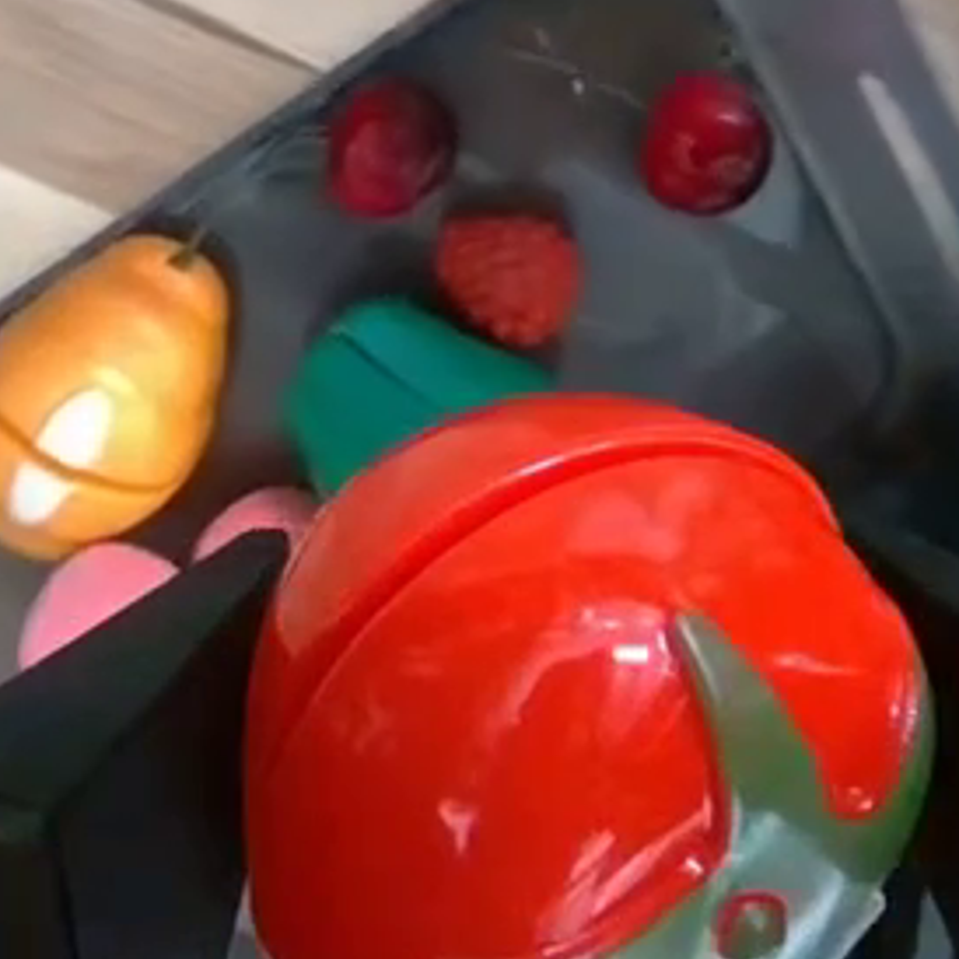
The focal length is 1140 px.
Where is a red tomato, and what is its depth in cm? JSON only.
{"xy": [579, 677], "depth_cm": 7.3}
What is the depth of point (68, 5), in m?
0.207
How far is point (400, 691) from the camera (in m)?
0.074
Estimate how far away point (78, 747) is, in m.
0.065
